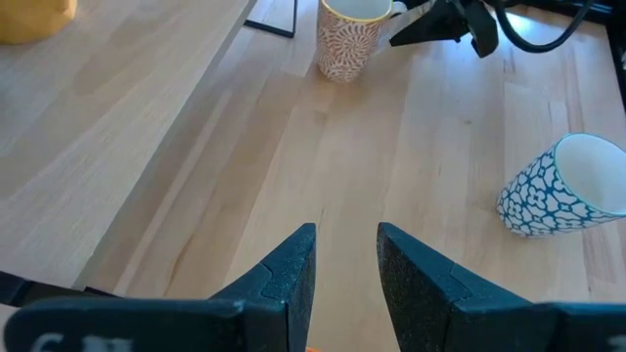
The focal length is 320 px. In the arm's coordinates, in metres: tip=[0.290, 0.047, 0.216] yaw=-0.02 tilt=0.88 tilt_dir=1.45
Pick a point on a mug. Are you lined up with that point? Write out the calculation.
Mug: at (563, 196)
Going straight down, the gripper lands at: (300, 316)
Error right in the image ≈ 0.228 m
Error up in the image ≈ 0.090 m
Image right, in the arm's axes = (cos(yaw), sin(yaw)) = (cos(-0.02), sin(-0.02)) = (1.000, -0.020)
Image up, in the arm's axes = (-sin(yaw), cos(yaw)) = (0.020, 1.000)
Move = error right × image right + error up × image up = 0.228 × (1.000, -0.020) + 0.090 × (0.020, 1.000) = (0.230, 0.085) m
Target = tip + move = (0.290, 0.047) + (0.230, 0.085) = (0.520, 0.132) m
Distance to move = √(0.230² + 0.085²) = 0.245 m
Lined up (within 0.02 m)? 0.245 ≥ 0.02, so no
